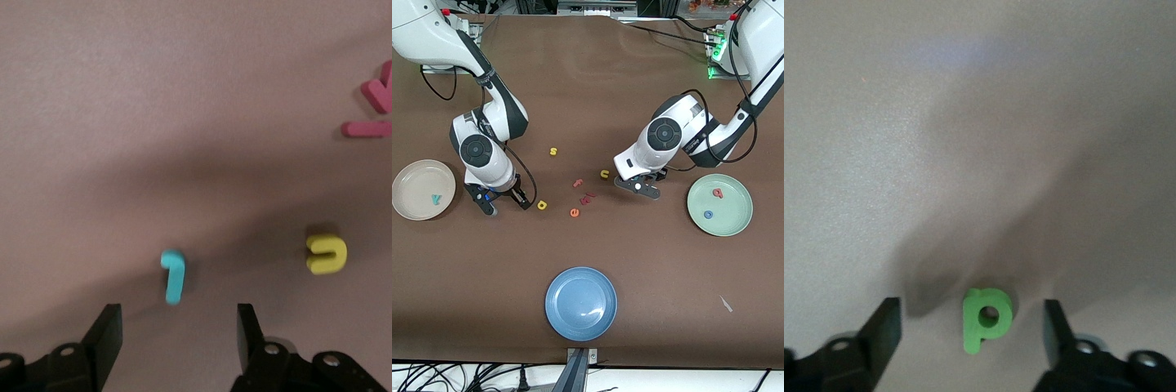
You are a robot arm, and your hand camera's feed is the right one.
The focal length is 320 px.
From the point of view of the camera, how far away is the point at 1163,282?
154 mm

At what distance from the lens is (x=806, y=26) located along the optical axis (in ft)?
0.464

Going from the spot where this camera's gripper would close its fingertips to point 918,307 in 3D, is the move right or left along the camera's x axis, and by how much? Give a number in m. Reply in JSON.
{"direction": "left", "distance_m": 0.029}

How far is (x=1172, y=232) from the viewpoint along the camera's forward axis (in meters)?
0.149

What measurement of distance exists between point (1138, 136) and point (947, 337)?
138 mm

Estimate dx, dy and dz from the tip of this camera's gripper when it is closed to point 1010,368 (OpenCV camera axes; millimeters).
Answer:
(19, 32, 4)

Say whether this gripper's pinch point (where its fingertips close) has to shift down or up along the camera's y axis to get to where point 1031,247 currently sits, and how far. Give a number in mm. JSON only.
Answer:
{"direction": "up", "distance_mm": 35}

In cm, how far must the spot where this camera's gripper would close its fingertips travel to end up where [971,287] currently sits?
1.5

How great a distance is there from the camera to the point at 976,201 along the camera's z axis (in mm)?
151

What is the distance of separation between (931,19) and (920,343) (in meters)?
0.158

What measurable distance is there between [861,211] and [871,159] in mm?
26

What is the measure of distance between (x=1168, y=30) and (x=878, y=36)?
0.127m

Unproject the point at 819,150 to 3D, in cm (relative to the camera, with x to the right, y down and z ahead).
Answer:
(-7.5, -2.1, 15.1)

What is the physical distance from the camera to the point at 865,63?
143mm

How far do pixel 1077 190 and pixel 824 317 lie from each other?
0.474ft

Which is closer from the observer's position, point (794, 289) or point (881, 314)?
point (881, 314)

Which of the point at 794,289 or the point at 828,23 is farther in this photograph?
the point at 794,289

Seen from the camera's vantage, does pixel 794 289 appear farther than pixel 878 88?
Yes

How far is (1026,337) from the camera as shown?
0.164m

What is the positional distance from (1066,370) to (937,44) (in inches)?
5.36

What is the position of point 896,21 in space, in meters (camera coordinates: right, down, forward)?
(-0.036, -0.076, 0.139)

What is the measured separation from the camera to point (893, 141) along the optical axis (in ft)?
0.486

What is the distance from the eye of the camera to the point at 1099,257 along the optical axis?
15.3 centimetres

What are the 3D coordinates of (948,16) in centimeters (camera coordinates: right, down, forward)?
(-1.4, -7.8, 13.7)

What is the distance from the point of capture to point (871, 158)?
15.0 cm
